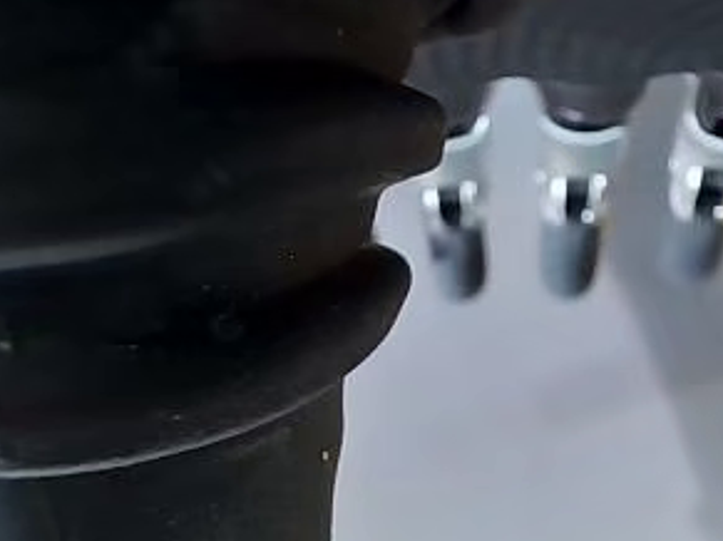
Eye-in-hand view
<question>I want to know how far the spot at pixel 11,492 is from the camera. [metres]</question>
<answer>0.072</answer>
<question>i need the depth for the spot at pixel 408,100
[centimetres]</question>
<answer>7.2</answer>
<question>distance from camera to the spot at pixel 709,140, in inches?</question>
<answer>5.8</answer>
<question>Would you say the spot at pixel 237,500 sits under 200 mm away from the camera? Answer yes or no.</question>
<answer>Yes</answer>
